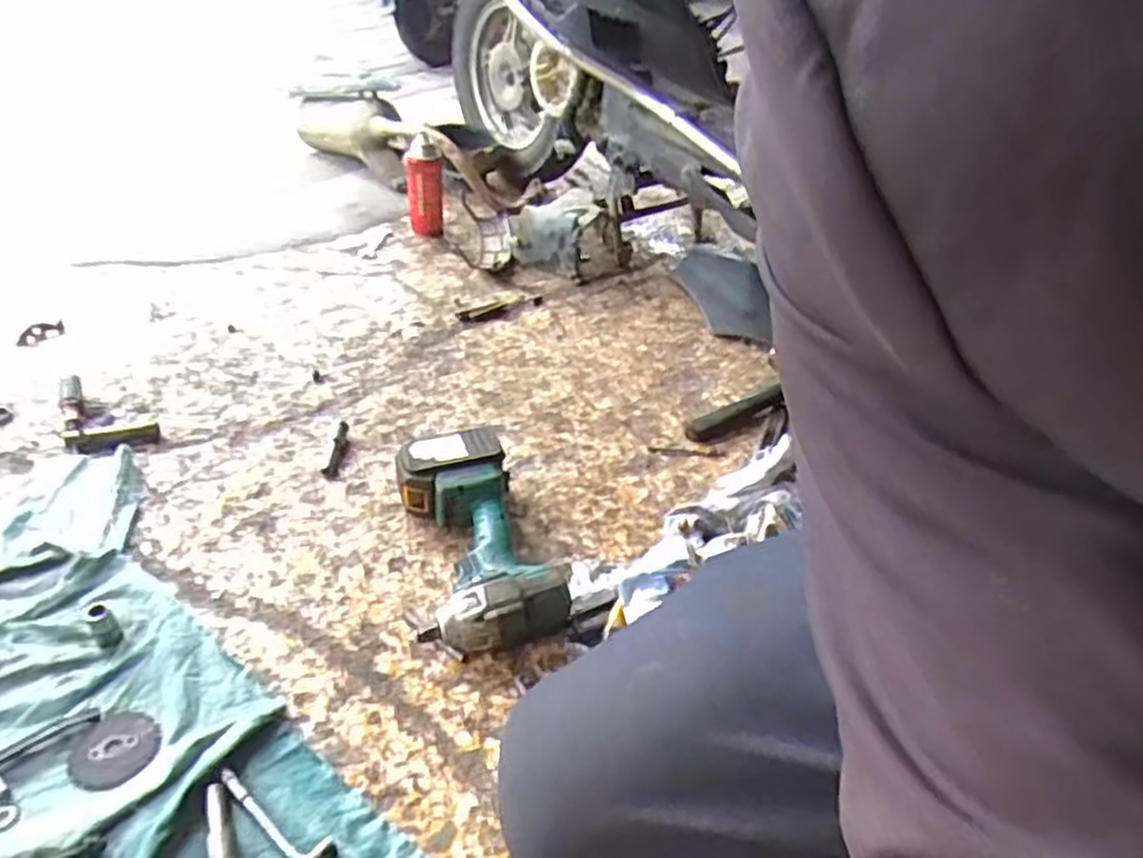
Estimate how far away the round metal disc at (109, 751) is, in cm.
59.8
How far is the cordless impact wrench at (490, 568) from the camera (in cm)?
75.8
